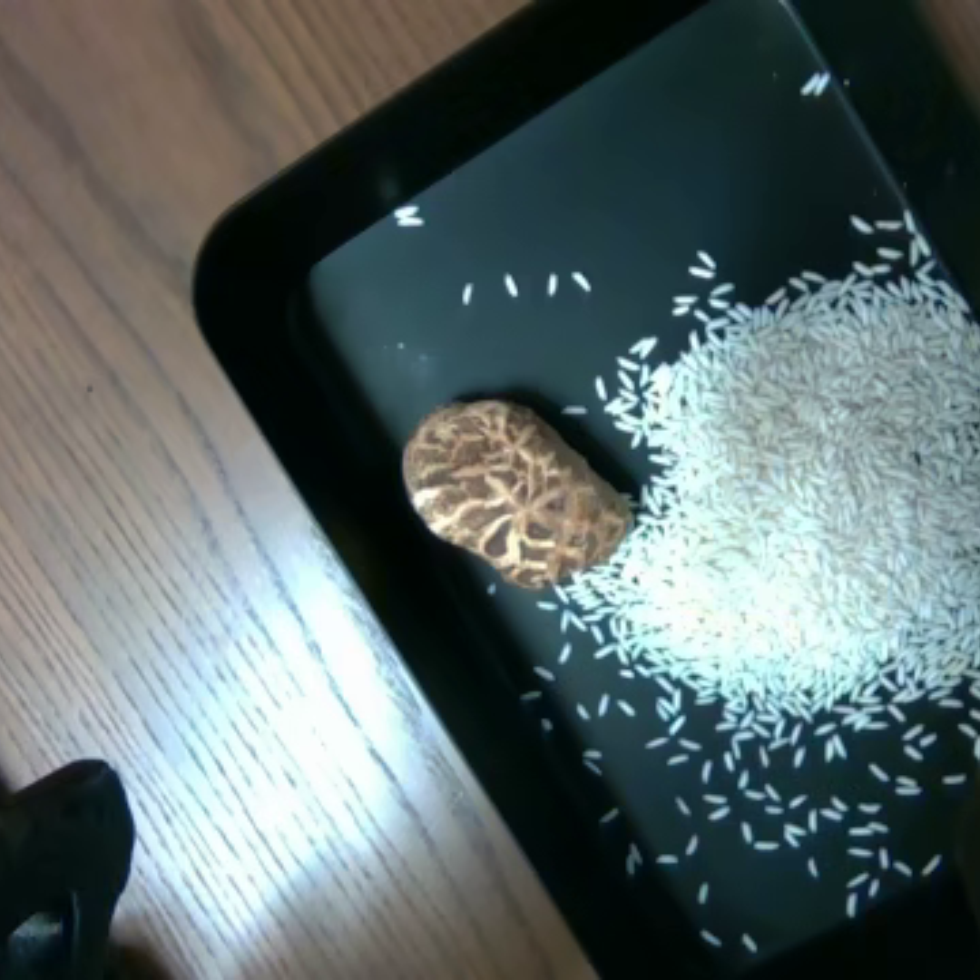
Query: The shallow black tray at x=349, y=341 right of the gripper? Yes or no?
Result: no
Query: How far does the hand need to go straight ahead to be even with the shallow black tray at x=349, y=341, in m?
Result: Close to 0.182 m.
